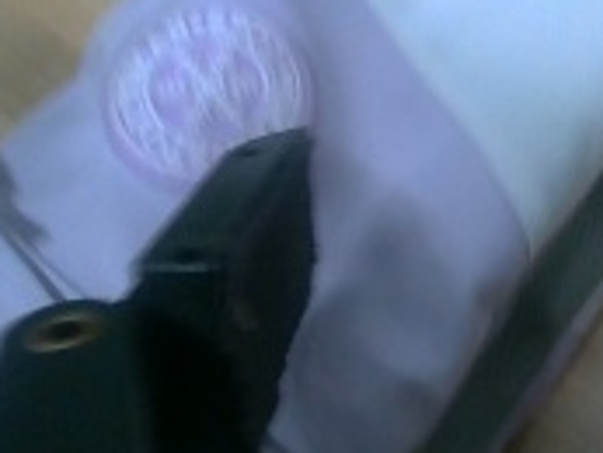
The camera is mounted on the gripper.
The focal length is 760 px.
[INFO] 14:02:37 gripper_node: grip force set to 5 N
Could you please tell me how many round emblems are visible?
One
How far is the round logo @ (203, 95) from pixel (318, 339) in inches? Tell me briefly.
Just about 1.3 inches.
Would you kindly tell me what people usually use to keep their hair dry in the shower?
A shower cap
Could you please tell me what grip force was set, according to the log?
5 N
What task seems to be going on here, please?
Reaching for a pale purple item
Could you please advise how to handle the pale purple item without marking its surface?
Gently, with a light grip
